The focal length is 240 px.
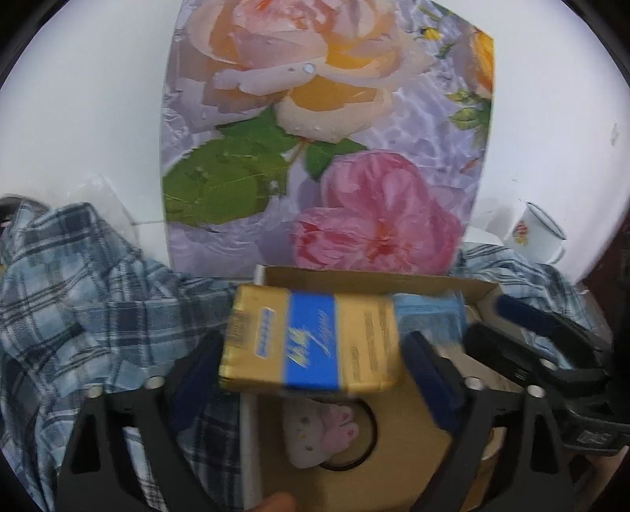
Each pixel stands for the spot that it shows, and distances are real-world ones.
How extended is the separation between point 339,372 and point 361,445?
3.14 inches

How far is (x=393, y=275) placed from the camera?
176mm

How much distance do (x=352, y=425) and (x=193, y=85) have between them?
0.842ft

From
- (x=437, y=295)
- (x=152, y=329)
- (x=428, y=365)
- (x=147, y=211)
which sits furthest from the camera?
(x=147, y=211)

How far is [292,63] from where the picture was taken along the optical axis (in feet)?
0.416

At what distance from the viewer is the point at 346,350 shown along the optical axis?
0.104 meters

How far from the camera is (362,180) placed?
182mm

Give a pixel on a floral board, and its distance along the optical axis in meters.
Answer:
(327, 134), 0.160 meters

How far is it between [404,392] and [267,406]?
0.099 m

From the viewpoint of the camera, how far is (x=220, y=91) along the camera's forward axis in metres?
0.129

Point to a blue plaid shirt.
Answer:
[79,299]

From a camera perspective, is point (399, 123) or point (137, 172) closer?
point (399, 123)

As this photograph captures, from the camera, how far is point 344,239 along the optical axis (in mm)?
207

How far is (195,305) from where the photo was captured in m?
0.161

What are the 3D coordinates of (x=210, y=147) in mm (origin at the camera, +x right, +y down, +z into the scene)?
(-75, -86, 149)

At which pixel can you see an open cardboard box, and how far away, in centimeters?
[354,276], 17.3 centimeters

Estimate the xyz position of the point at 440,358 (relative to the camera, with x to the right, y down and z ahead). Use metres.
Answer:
(0.050, 0.037, 0.082)

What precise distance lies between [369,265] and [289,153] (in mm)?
124

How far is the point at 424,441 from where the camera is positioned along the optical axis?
128mm
